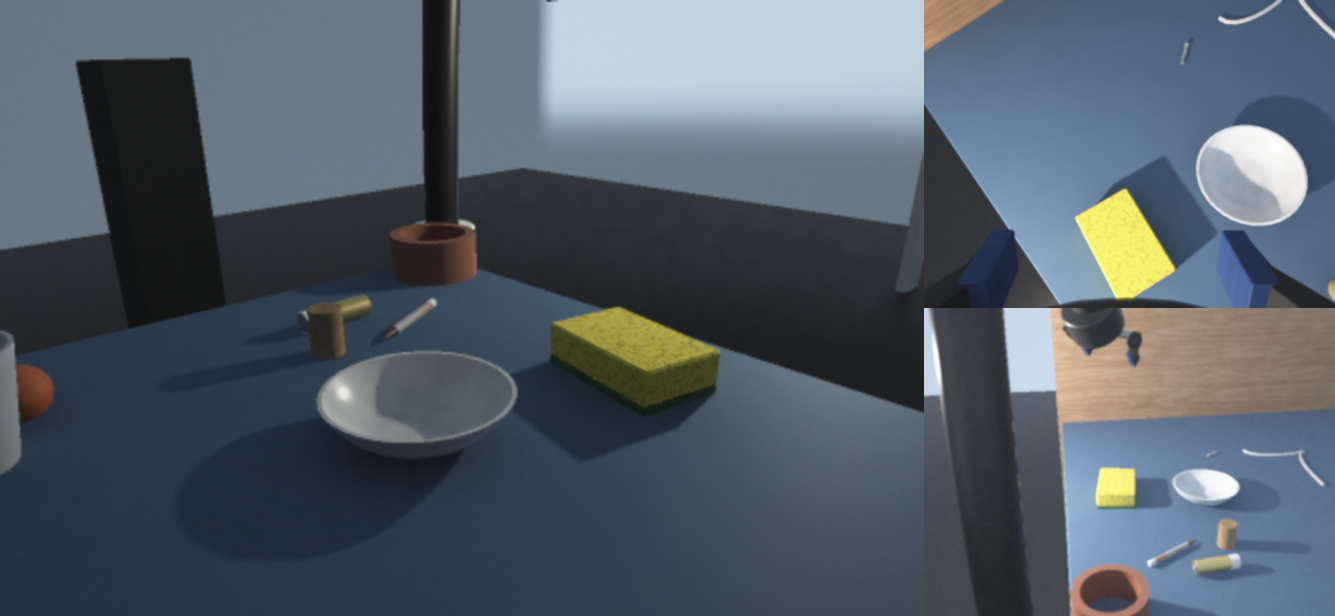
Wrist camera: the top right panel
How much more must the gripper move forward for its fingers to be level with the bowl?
Approximately 0.277 m.
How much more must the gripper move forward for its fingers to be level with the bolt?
Approximately 0.421 m.
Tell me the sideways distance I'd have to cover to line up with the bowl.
0.179 m to the right.
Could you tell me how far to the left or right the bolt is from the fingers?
0.110 m to the right.
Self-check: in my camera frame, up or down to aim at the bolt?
Up.
